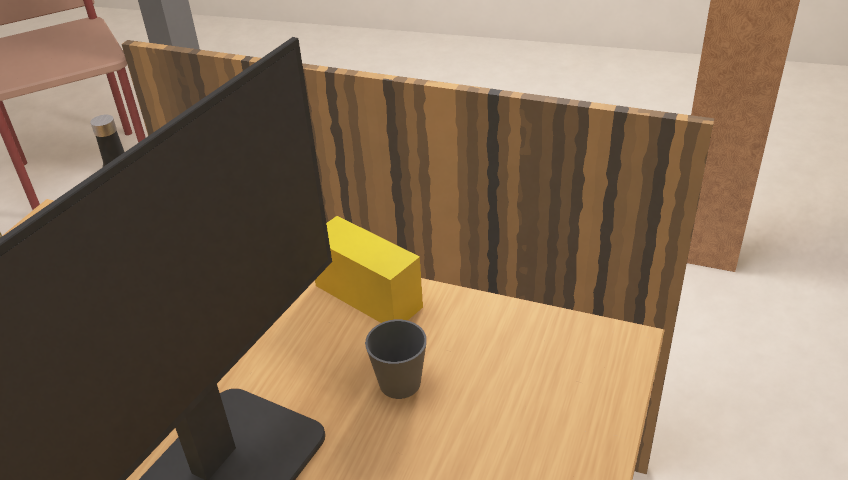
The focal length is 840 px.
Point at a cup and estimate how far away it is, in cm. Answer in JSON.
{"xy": [397, 348], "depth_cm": 113.7}
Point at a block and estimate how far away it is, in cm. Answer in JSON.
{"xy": [371, 273], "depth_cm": 117.6}
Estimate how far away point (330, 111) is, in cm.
156.7
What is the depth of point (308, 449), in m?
1.04
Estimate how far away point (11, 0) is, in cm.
272.2
